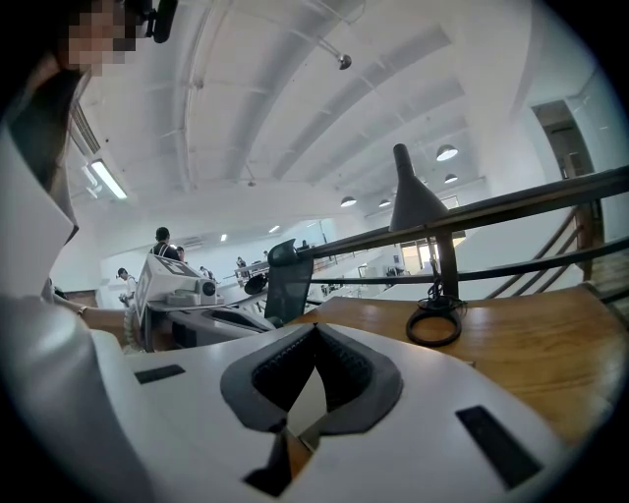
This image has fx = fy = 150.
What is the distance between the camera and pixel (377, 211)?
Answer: approximately 5.48 meters
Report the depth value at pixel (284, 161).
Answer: approximately 3.64 meters
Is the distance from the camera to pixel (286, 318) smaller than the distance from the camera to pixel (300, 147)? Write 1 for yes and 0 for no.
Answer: 1
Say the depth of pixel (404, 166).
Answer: approximately 0.33 meters
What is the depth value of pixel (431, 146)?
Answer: approximately 3.10 meters
